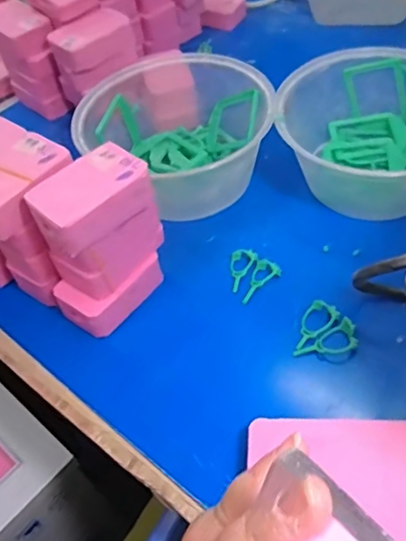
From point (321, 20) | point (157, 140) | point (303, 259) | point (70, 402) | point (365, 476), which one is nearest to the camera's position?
point (365, 476)

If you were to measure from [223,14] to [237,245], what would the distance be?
1.158 feet

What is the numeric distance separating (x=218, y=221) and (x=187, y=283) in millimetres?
66

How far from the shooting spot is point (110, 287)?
1.322 feet

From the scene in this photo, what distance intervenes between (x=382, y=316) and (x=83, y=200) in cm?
22.4

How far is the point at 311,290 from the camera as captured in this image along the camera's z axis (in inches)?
16.50

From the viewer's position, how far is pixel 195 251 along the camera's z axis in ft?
1.495

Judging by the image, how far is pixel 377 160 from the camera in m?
0.474

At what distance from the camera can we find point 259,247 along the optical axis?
449 millimetres

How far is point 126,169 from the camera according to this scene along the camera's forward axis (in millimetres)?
363

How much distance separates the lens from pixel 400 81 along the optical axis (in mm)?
479

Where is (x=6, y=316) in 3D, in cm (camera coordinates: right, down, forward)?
(-15.6, 3.6, 46.5)

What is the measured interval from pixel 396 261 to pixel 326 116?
0.208 metres

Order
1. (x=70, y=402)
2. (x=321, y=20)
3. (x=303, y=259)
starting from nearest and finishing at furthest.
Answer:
(x=70, y=402) → (x=303, y=259) → (x=321, y=20)

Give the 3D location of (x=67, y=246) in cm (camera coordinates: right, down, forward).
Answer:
(-8.2, -1.6, 35.2)

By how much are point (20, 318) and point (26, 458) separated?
0.158 meters

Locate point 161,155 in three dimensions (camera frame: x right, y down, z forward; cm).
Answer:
(-3.7, -10.7, 51.2)

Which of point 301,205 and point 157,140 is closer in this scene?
point 301,205

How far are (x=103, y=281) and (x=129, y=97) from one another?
242 millimetres

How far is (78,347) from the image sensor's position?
1.444ft

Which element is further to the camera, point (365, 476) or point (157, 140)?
point (157, 140)

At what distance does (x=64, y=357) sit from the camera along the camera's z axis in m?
0.443

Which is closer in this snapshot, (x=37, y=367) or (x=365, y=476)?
(x=365, y=476)
